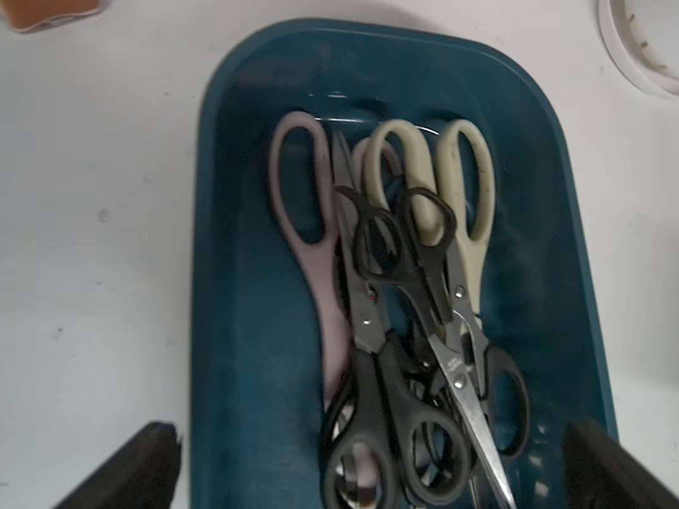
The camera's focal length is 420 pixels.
Along the gripper's pointing direction, would the dark teal storage box at x=360, y=74 lie beyond a 400mm advance?

no

Horizontal and vertical move so the jaws point at the dark teal storage box at x=360, y=74 in mm? A rough figure will do. Number only. Use signs: + is left and up.

(+5, +46)

